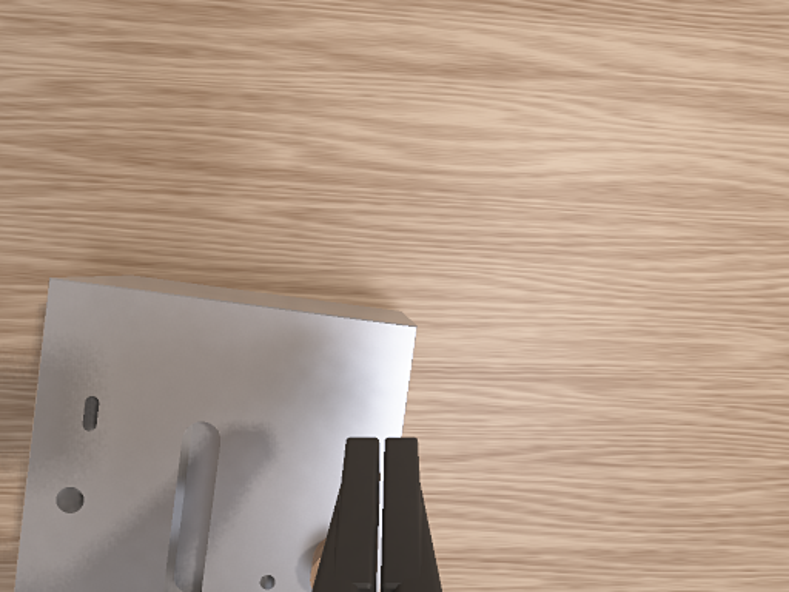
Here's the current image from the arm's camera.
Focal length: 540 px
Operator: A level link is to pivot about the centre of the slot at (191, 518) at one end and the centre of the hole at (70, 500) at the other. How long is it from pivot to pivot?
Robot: 0.041 m
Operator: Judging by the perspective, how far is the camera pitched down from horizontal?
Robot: 85 deg
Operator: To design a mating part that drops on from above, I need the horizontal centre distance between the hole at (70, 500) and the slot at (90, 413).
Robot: 0.030 m
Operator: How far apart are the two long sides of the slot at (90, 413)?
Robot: 0.005 m
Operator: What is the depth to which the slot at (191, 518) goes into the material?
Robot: 0.012 m
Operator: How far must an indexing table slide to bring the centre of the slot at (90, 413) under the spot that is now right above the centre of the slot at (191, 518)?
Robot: 0.049 m
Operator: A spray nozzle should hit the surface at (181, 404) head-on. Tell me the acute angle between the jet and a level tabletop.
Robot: 90 deg
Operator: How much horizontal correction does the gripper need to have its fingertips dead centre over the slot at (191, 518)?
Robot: 0.078 m
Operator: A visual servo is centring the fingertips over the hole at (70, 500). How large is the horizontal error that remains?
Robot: 0.109 m
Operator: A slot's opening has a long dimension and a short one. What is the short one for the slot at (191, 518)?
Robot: 0.013 m
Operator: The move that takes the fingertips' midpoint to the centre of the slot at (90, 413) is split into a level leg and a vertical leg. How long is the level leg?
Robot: 0.095 m
